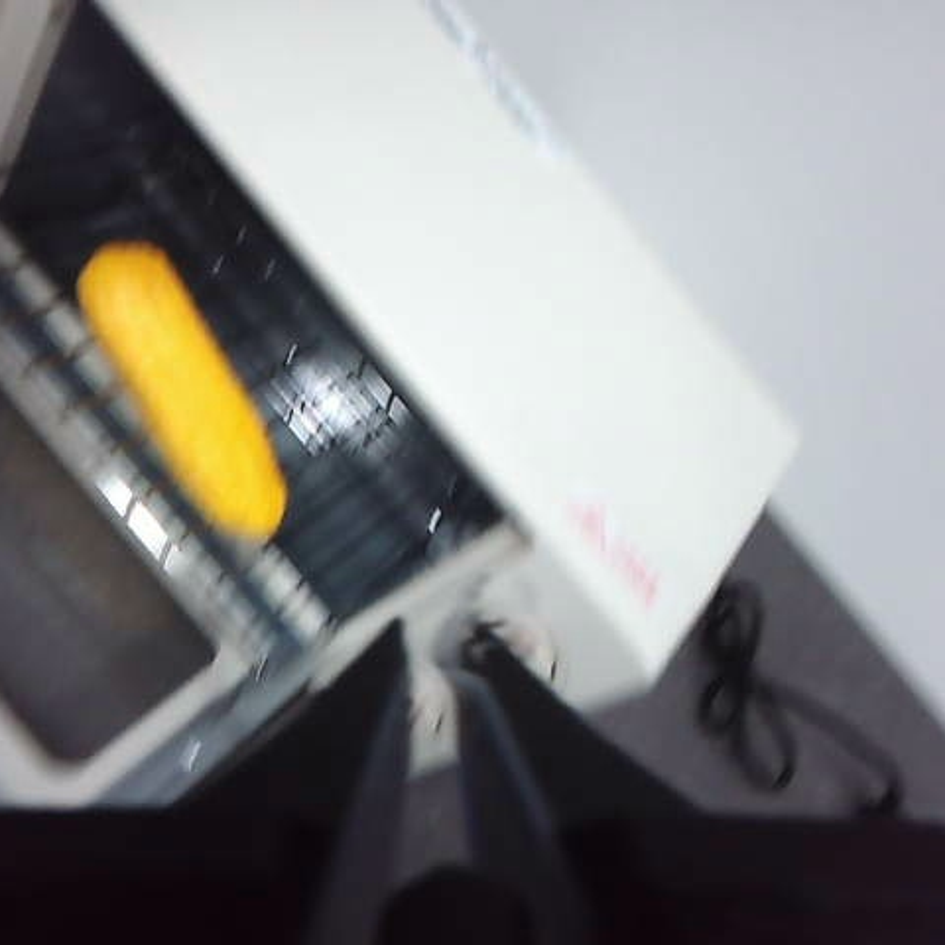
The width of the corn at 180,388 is 4 cm.
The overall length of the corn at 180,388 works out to 14 cm.
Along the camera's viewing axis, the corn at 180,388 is 36 cm out.
